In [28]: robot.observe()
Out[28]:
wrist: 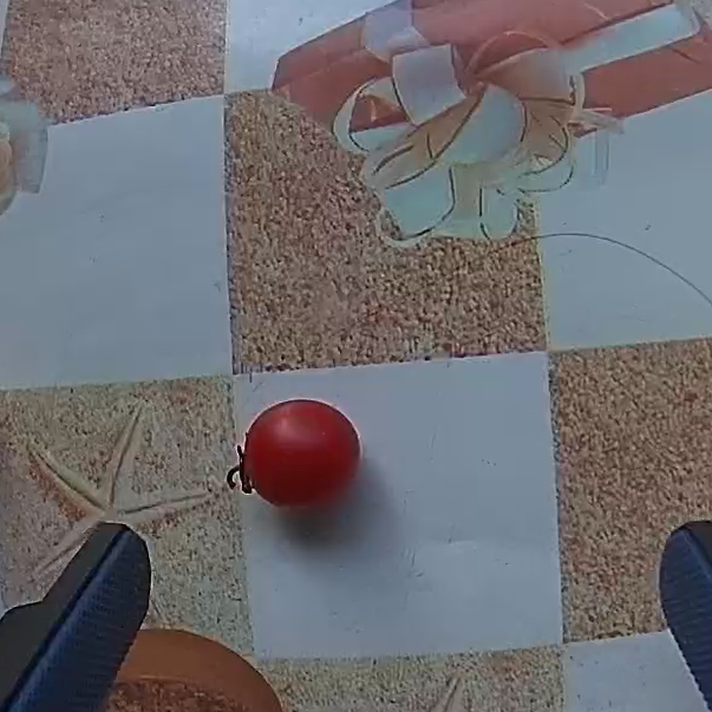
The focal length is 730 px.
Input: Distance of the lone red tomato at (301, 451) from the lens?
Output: 132 mm
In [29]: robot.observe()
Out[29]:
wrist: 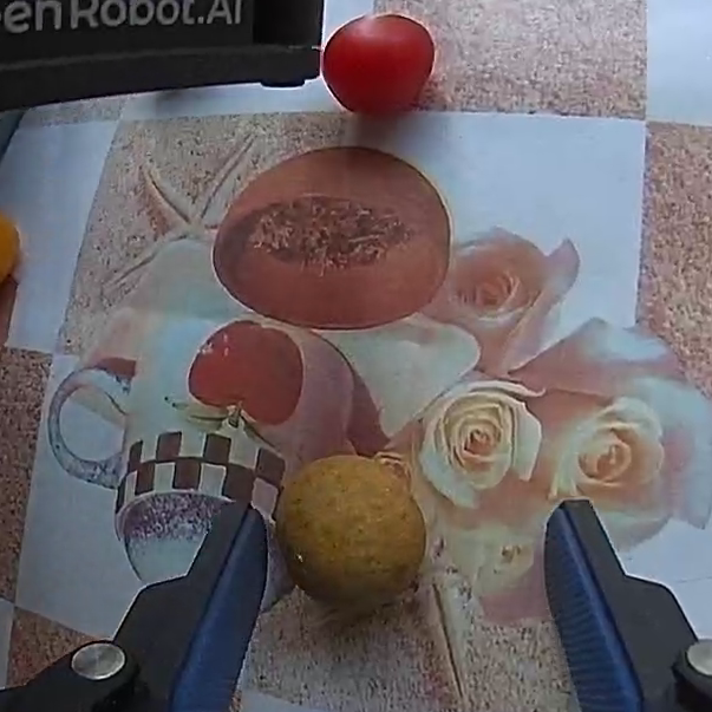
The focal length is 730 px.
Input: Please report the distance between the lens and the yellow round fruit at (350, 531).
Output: 112 mm
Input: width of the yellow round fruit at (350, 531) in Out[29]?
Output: 24 mm
